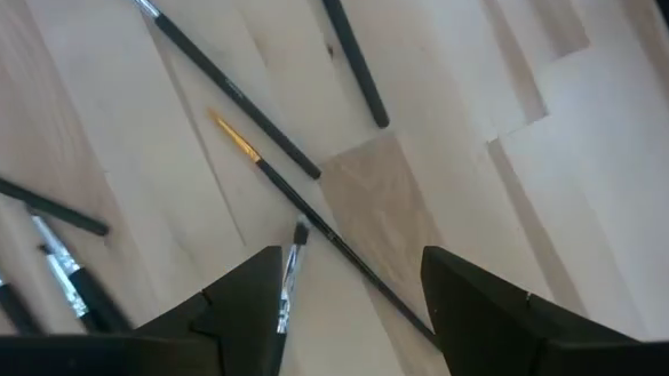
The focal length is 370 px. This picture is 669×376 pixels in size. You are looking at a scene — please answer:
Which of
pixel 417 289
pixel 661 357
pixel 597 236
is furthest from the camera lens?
pixel 597 236

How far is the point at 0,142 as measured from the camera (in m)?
0.156

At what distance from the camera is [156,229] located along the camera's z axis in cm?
16.4

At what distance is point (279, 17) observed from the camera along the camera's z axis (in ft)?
0.606

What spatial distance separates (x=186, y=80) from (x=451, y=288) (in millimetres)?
149

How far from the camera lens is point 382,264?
0.182 m

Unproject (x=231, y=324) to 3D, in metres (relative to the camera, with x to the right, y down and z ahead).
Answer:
(-0.017, 0.023, 0.060)

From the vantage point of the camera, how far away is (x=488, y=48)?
0.204 meters

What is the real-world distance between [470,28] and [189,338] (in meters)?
0.208

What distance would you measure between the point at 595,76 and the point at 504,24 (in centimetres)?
6.2

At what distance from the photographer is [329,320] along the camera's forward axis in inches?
6.86

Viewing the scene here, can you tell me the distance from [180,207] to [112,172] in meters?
0.033

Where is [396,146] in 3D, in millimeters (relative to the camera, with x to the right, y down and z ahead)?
(31, -21, 189)

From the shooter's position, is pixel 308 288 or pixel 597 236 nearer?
pixel 308 288

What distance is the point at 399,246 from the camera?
18.4 cm

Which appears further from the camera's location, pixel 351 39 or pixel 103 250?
pixel 351 39

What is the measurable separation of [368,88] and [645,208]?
6.85 inches

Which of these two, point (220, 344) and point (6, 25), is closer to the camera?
point (220, 344)

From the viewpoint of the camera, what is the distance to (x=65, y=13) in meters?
0.166

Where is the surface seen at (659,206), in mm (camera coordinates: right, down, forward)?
(187, 11, 215)

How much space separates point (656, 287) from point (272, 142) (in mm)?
228

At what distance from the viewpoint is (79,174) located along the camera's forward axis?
161 millimetres

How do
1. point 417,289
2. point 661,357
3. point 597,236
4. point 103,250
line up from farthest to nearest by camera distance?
point 597,236, point 417,289, point 103,250, point 661,357
